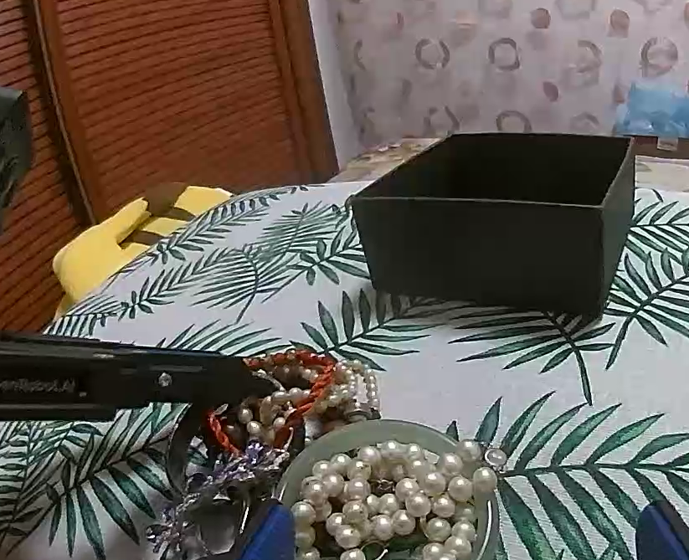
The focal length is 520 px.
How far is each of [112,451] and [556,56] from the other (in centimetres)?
212.1

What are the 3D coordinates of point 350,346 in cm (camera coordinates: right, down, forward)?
(0.3, 3.2, 24.9)

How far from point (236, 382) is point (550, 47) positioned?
2.100 m

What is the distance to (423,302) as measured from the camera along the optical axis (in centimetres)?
26.7

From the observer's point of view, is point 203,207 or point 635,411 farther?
point 203,207

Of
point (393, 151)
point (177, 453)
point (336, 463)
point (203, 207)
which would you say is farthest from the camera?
point (393, 151)

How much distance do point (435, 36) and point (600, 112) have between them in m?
0.768

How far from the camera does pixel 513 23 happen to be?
1866mm

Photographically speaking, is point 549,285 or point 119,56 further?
point 119,56

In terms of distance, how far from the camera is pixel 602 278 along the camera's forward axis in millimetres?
206

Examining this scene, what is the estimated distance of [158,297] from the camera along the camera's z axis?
1.242 ft

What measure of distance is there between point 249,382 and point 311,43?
2319 mm

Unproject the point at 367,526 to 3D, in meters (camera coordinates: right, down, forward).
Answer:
(0.005, 0.073, 0.143)

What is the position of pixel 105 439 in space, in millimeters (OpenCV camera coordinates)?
(-128, 74, 240)

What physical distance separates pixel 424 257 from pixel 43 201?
2.938 ft

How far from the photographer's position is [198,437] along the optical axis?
0.220 metres

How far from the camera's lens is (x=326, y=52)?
229.7 centimetres

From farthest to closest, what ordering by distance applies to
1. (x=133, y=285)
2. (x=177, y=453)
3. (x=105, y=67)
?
(x=105, y=67)
(x=133, y=285)
(x=177, y=453)

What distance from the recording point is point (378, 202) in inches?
10.03

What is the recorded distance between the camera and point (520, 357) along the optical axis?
209mm

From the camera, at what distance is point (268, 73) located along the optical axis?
1346 millimetres

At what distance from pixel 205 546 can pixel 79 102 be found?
0.973 m

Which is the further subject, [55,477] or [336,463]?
[55,477]
